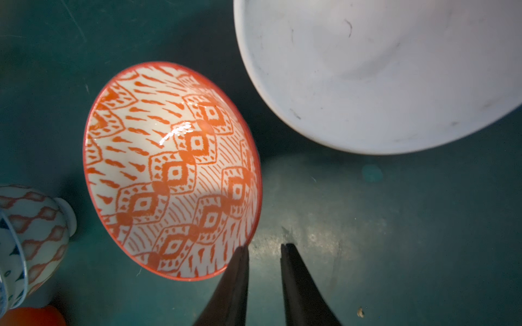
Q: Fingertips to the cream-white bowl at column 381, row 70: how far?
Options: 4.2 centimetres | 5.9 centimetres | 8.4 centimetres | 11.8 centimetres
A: 11.8 centimetres
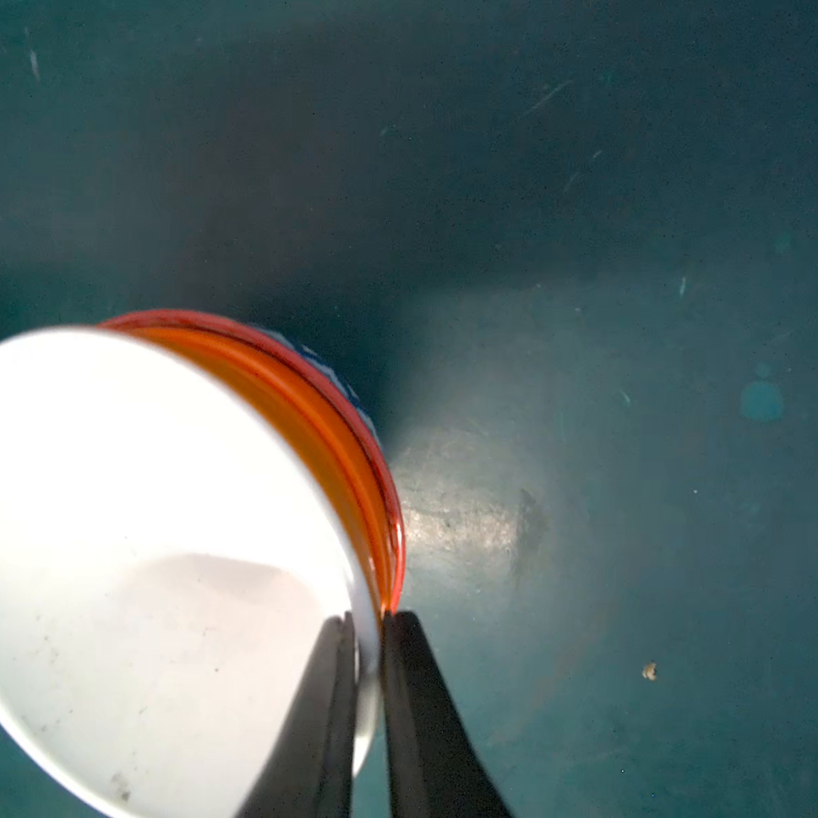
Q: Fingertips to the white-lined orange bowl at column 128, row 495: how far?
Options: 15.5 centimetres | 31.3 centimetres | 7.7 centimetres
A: 7.7 centimetres
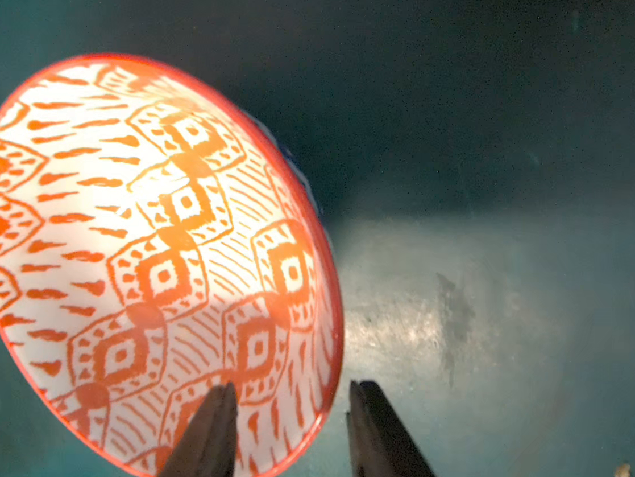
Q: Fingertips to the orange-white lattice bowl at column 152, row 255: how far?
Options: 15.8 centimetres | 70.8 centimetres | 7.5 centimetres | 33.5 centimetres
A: 7.5 centimetres
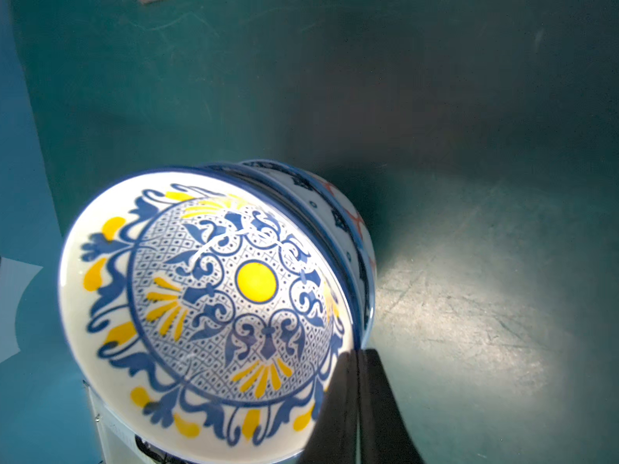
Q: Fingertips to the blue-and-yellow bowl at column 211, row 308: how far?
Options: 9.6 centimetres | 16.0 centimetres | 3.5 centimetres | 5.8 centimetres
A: 9.6 centimetres
